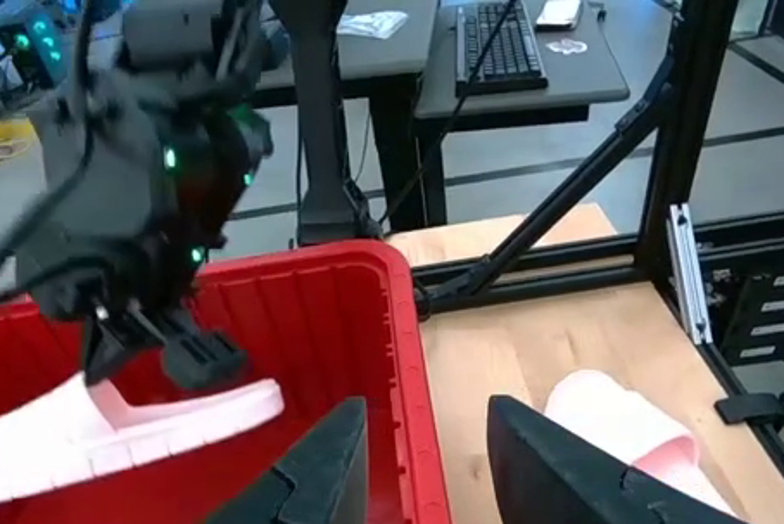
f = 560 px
[request] To place the pink slide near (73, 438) at the red bin near (311, 305), would a person move it down or up in the picture? Return JSON.
[reply] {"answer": "up"}
[request] To line the gripper up with the pink slide along the image's horizontal axis, should it move left or right? Return JSON.
[reply] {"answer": "left"}
[request] gripper needs to avoid the red bin near (311, 305) — move left or right? Return JSON.
[reply] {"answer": "right"}
[request] Advancing 9 cm: do the gripper fingertips pass the pink slide? Return JSON.
[reply] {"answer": false}
